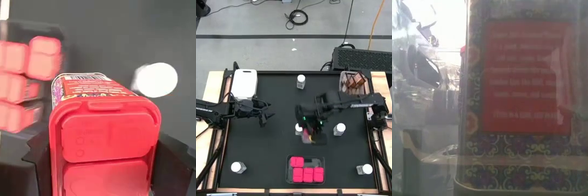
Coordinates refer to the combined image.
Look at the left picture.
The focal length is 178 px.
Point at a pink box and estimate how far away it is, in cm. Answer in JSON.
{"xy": [103, 138], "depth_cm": 7.1}
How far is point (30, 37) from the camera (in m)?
0.303
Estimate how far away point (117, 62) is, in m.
0.347
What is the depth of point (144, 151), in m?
0.077
